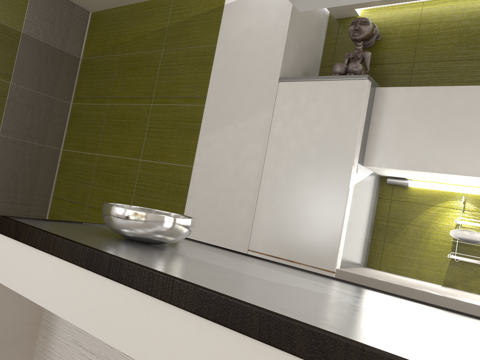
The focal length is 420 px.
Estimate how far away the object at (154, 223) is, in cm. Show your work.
Edge pixels: (102, 214), (191, 229)
Real span ≈ 31.1 cm
Span in pixels = √((191 - 102)² + (229 - 214)²) = 90 px
Distance from the camera = focal length × real span / span in pixels = 420 × 31.1 / 90 = 145.1 cm
